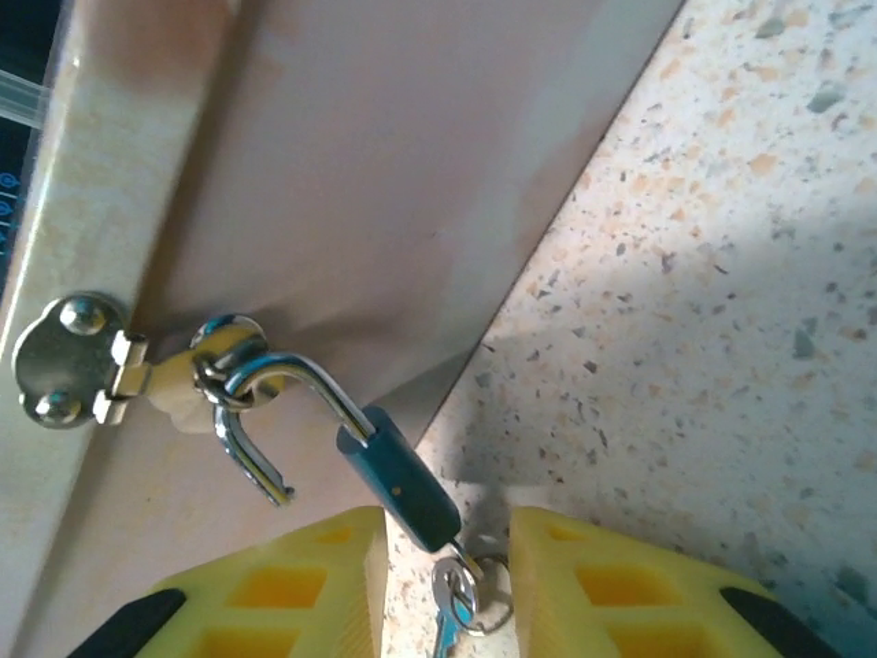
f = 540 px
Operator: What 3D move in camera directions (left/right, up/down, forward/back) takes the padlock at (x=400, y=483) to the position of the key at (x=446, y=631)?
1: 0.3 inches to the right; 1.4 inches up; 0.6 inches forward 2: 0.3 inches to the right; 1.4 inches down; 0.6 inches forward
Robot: 2
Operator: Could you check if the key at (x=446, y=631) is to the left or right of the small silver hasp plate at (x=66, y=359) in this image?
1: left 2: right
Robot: 2
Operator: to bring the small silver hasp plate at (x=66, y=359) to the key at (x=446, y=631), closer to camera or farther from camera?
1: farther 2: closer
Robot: 1
